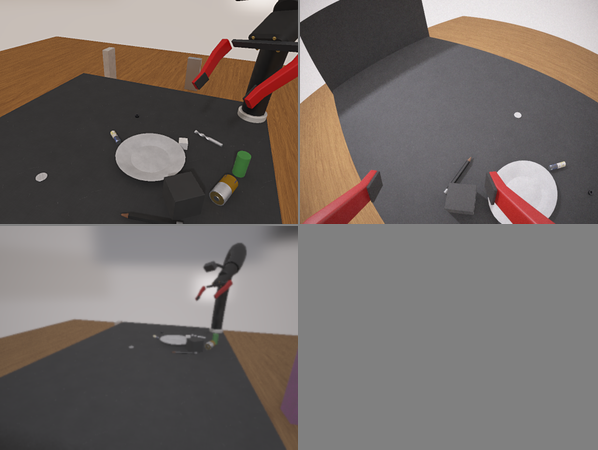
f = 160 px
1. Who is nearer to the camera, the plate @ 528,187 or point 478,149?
plate @ 528,187
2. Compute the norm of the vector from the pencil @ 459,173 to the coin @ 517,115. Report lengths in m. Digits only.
0.261
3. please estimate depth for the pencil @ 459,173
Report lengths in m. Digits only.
0.357
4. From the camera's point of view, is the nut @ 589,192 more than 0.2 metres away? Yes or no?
yes
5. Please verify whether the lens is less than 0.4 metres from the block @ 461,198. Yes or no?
yes
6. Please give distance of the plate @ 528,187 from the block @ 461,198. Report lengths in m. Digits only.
0.169
